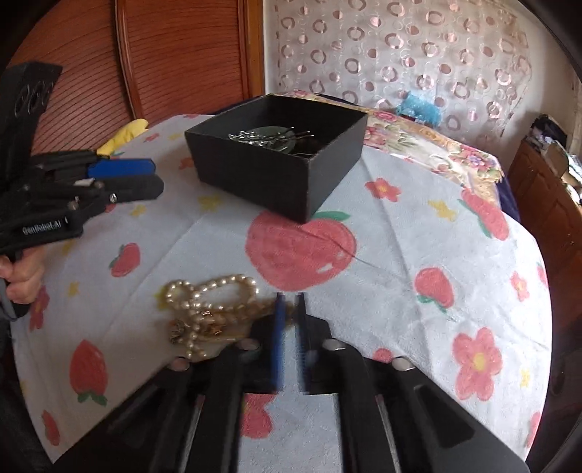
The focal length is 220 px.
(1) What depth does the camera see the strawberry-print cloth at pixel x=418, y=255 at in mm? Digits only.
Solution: 151
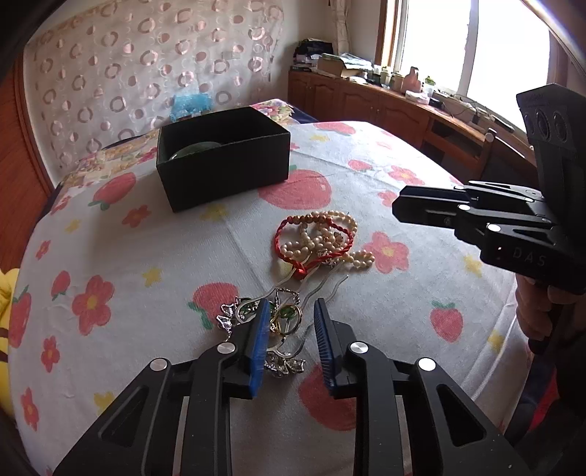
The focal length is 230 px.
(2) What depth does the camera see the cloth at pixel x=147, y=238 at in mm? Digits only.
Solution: 178
